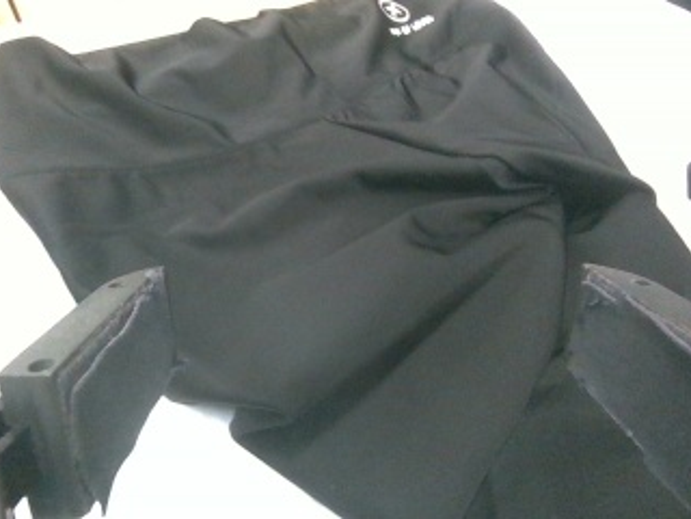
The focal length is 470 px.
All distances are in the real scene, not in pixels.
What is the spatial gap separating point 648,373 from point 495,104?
0.21 meters

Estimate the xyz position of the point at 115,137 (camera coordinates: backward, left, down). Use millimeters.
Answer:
(-231, 116, -62)

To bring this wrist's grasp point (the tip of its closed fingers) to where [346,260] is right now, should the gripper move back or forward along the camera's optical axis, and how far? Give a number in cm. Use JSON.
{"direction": "forward", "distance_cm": 6.3}

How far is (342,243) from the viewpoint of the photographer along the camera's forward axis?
0.20 m

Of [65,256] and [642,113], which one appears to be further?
[642,113]

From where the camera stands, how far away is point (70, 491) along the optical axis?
6.2 centimetres

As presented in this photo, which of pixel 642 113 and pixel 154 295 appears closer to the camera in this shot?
pixel 154 295

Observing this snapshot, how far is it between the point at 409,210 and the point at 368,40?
15.1 cm

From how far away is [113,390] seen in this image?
7.1 cm

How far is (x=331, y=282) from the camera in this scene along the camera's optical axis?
0.563 feet

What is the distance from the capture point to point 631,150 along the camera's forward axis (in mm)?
287

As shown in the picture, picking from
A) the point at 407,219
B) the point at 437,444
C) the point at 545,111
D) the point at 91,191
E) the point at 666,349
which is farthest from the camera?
the point at 545,111

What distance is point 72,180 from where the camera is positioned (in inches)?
8.27

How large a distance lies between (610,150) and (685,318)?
0.24 m

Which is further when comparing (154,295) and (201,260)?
(201,260)

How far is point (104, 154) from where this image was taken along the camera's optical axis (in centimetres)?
22.3

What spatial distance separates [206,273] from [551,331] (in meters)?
0.13

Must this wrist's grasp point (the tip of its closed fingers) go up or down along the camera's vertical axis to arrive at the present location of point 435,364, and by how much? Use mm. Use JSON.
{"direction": "down", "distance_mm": 28}

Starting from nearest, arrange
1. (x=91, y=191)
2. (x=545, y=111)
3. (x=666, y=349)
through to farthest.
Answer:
1. (x=666, y=349)
2. (x=91, y=191)
3. (x=545, y=111)

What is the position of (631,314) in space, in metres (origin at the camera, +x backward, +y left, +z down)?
(-0.079, -0.047, 0.009)

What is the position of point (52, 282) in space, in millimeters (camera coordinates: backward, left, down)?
(-179, 116, 9)

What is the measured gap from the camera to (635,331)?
0.254ft

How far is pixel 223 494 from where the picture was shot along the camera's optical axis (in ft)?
0.47

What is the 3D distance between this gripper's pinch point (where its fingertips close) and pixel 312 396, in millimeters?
44

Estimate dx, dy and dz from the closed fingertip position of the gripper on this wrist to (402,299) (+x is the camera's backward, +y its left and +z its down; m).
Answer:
(-0.042, -0.014, 0.006)

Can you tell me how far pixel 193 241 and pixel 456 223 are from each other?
110mm

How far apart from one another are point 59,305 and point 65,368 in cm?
13.1
